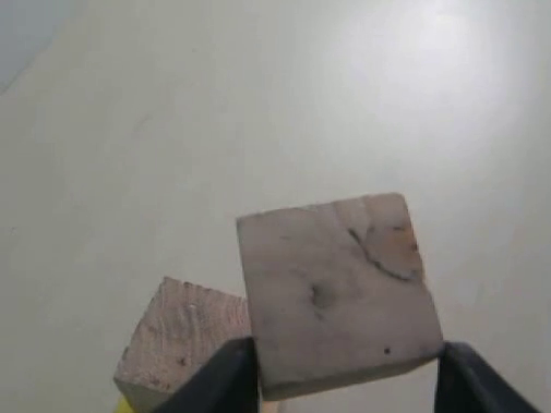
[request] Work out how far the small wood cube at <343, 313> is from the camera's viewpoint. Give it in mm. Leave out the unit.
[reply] 115
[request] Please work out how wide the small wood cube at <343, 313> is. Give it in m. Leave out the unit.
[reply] 0.039
